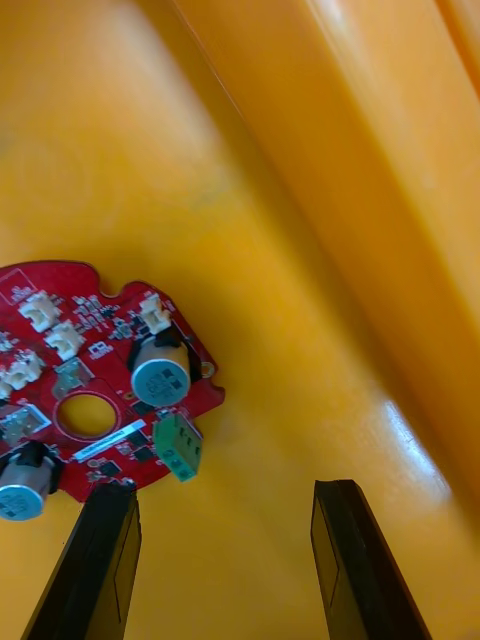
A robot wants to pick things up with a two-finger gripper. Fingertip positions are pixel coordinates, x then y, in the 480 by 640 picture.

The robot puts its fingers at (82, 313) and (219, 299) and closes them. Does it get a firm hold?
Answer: No

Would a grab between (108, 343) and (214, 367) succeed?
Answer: Yes

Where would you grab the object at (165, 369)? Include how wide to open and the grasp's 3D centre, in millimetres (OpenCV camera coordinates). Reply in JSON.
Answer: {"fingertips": [[97, 339], [226, 344]], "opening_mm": 37, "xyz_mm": [-20, 9, 115]}

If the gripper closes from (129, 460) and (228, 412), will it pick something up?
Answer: Yes

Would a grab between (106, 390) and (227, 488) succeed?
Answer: Yes

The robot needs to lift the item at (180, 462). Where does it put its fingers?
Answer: [[141, 459], [219, 417]]

